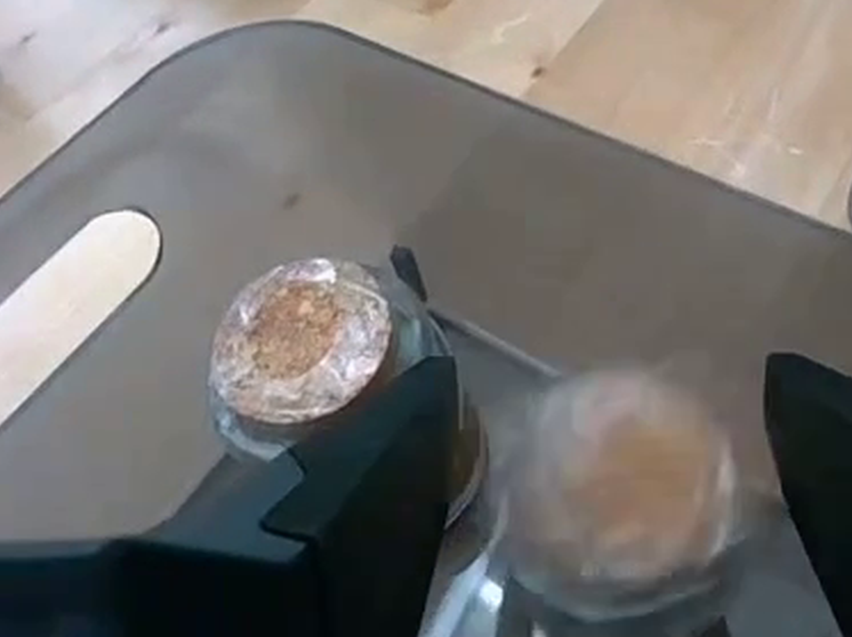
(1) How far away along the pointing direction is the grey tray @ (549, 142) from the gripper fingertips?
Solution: around 0.119 m
